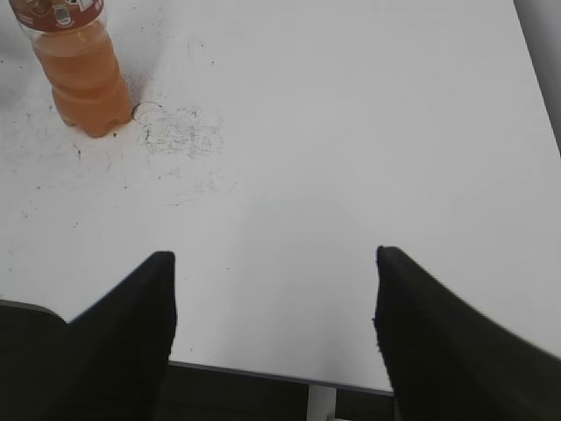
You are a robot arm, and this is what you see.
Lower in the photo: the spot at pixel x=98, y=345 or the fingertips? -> The spot at pixel x=98, y=345 is lower in the photo.
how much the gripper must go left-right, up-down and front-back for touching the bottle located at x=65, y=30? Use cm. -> 13.7 cm to the left, 5.3 cm up and 21.2 cm forward to get there.
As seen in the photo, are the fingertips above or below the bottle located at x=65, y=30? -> In the photo, the fingertips are below the bottle located at x=65, y=30.
